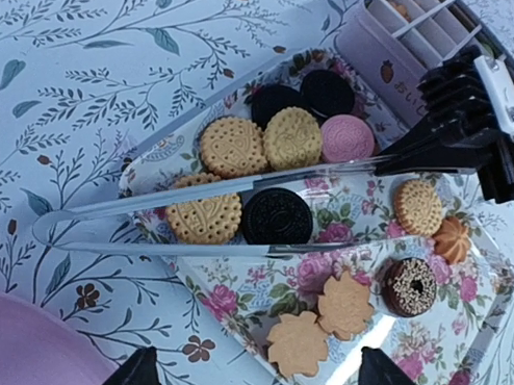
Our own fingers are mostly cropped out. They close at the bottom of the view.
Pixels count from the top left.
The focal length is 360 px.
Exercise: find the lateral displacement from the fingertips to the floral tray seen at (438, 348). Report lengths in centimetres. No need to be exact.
Close to 14 centimetres right.

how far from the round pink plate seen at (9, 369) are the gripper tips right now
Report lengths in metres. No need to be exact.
Distance is 0.17 metres.

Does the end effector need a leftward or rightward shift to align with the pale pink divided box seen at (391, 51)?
Confirmed: right.

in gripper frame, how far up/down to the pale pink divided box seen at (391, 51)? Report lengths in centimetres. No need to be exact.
You'd move 7 centimetres up.

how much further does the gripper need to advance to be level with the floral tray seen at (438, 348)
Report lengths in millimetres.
I'd say 99 millimetres.

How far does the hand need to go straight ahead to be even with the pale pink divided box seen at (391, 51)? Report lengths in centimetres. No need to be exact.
Looks like 23 centimetres.

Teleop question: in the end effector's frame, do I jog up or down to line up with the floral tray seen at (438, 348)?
Move down.

